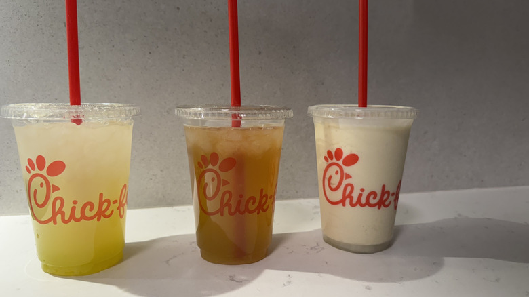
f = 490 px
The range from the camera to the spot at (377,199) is forty-five centimetres.
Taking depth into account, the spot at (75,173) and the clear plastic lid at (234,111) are fourteen centimetres apart.
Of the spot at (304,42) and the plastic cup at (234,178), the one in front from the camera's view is the plastic cup at (234,178).
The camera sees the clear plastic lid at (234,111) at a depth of forty-one centimetres.
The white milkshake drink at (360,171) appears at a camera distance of forty-four centimetres.
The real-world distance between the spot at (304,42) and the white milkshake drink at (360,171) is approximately twenty centimetres.
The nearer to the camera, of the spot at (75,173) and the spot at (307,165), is the spot at (75,173).
